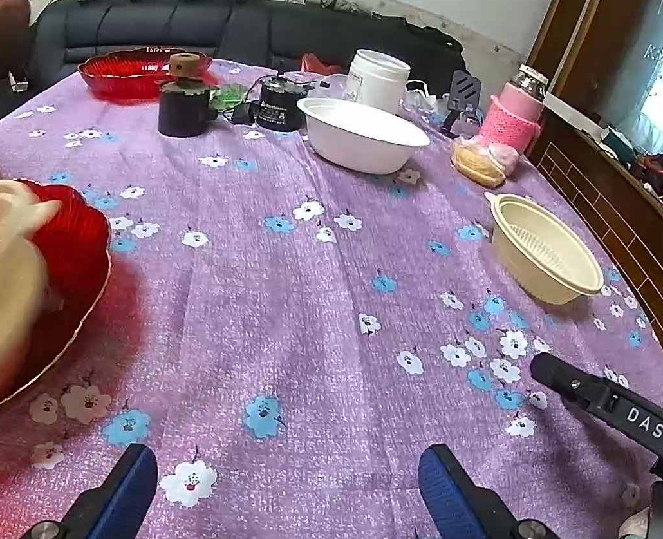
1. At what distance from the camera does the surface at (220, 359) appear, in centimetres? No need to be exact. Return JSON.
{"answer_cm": 21}
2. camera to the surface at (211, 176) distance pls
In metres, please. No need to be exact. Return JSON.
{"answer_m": 0.35}
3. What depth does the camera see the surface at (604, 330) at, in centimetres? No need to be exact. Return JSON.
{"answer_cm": 36}
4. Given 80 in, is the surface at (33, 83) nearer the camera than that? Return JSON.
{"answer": true}
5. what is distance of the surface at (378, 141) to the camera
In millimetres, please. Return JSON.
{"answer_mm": 367}
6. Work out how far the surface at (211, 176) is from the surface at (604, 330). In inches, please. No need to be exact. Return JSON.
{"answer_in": 17}
